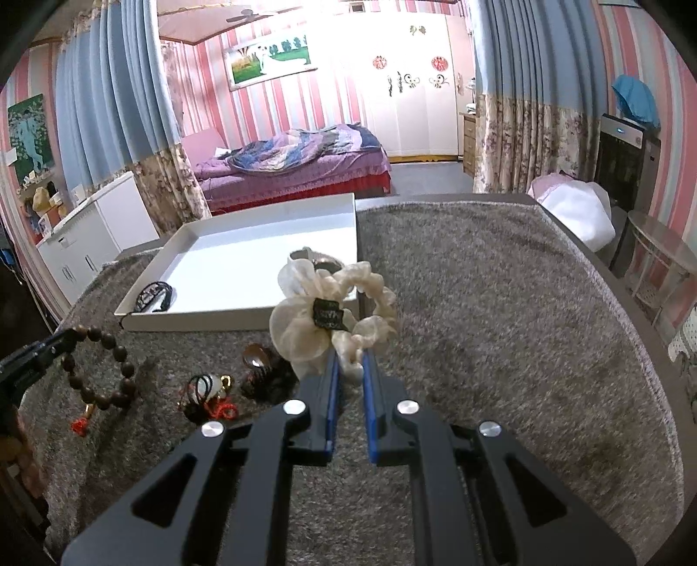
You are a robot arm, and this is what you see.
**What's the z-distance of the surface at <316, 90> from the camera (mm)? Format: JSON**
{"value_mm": 3056}

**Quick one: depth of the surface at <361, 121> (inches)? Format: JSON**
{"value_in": 125.7}

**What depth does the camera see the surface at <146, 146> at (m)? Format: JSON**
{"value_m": 1.110}

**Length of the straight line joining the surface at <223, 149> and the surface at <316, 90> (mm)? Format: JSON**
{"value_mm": 1617}

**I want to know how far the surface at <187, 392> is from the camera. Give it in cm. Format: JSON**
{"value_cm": 20.0}

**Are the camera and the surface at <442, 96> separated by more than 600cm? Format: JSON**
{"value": false}

